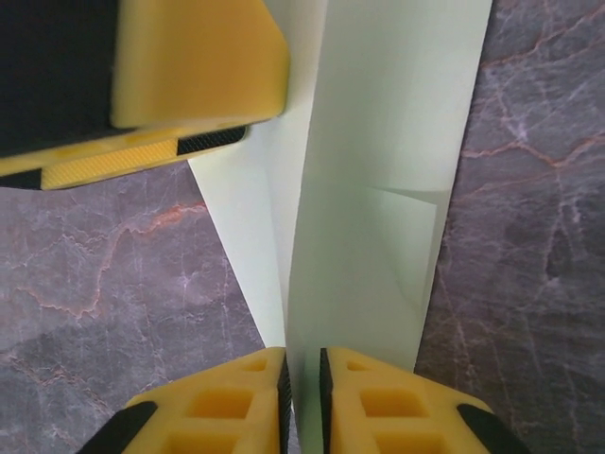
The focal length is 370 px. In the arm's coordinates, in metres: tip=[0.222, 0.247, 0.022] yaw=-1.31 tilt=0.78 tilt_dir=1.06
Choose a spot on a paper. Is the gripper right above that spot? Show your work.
Paper: at (357, 160)
Going straight down, the gripper lands at: (318, 358)
Error right in the image ≈ 0.013 m
Error up in the image ≈ 0.051 m
Image right, in the arm's axes = (cos(yaw), sin(yaw)) = (cos(-1.31), sin(-1.31)) = (0.258, -0.966)
Image up, in the arm's axes = (-sin(yaw), cos(yaw)) = (0.966, 0.258)
Move = error right × image right + error up × image up = 0.013 × (0.258, -0.966) + 0.051 × (0.966, 0.258) = (0.053, 0.001) m
New position = tip + move = (0.222, 0.247) + (0.053, 0.001) = (0.275, 0.248) m
Distance to move = √(0.053² + 0.001²) = 0.053 m
Lined up (within 0.02 m)? 0.053 ≥ 0.02, so no
